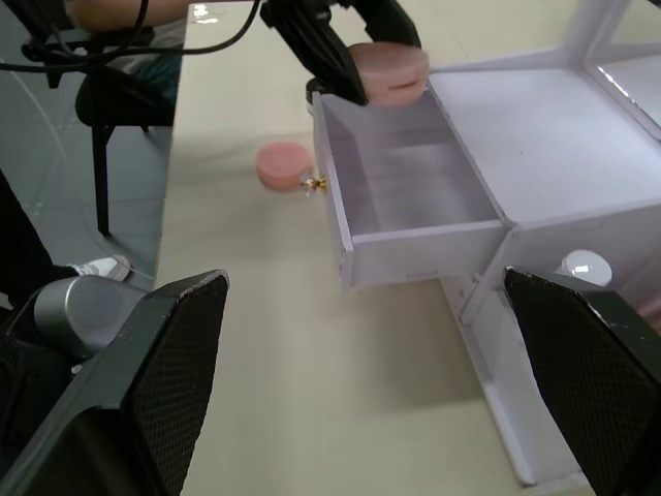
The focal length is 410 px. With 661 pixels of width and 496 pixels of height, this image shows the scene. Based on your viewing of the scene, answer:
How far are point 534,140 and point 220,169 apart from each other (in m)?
0.289

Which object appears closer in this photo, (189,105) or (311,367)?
(311,367)

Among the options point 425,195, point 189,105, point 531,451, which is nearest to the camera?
point 531,451

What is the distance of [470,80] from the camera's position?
30.3 cm

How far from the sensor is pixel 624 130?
26.8 cm

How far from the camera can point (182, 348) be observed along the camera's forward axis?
0.236 feet

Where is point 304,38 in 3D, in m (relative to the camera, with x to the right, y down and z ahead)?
(-0.016, -0.126, 0.248)

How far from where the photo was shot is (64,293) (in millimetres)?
408

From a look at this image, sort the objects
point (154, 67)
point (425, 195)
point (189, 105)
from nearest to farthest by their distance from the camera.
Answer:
1. point (425, 195)
2. point (189, 105)
3. point (154, 67)

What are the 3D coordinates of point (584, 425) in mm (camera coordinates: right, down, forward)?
(46, 33, 72)

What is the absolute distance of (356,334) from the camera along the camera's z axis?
30.7 centimetres

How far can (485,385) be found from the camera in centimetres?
27.2

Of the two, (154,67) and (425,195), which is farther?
(154,67)

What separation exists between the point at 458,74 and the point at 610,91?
10.9cm

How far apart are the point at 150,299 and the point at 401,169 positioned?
254 millimetres

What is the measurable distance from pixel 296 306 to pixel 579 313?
26.0cm

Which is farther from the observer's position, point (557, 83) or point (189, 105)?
point (189, 105)

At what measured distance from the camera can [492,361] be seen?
0.268 meters

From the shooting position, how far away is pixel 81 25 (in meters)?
0.766

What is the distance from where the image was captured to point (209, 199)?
38.9 cm

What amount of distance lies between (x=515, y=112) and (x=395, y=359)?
0.194 metres

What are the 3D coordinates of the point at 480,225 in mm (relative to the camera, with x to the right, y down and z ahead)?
(82, -10, 222)

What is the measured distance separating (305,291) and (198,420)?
0.249 meters
